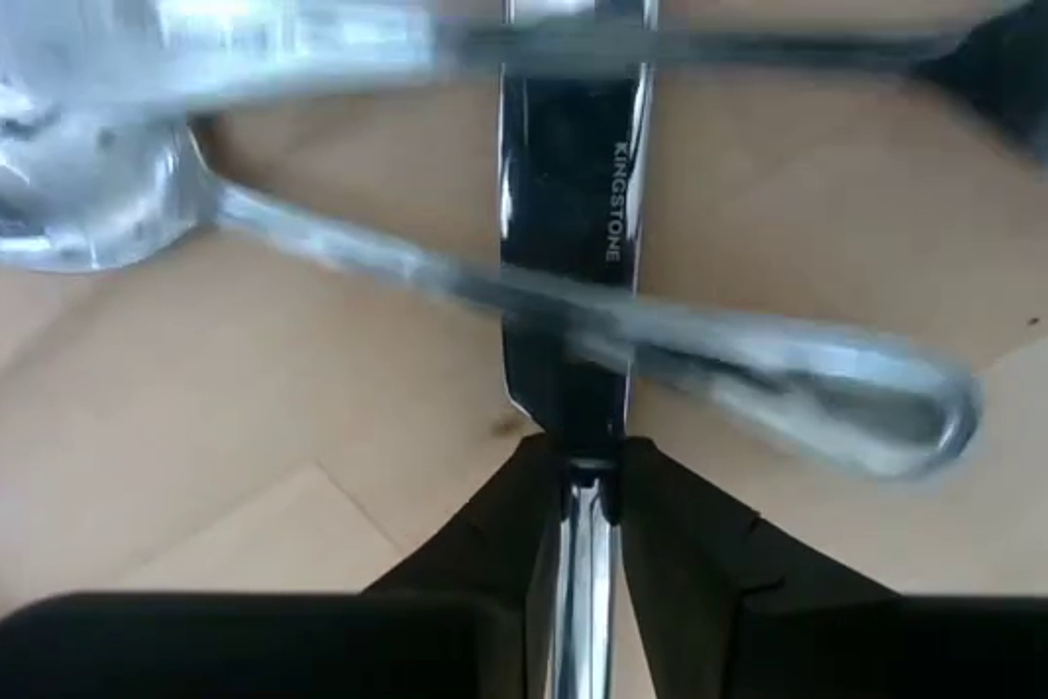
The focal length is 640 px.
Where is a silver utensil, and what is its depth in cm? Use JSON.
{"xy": [128, 57], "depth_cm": 7.9}
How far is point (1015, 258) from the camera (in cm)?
9.2
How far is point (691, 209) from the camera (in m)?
0.092
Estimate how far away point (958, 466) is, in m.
0.109
